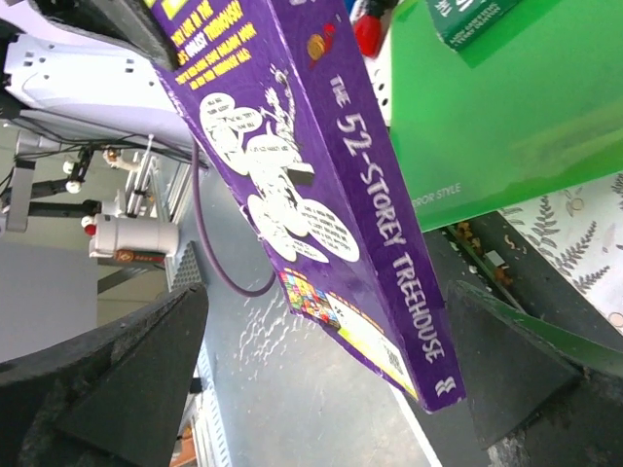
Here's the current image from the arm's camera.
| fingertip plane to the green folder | 144 mm. |
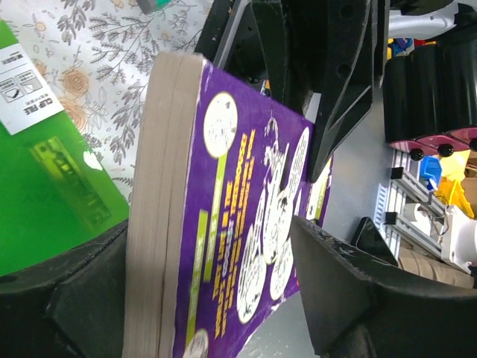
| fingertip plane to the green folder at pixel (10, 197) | 99 mm. |
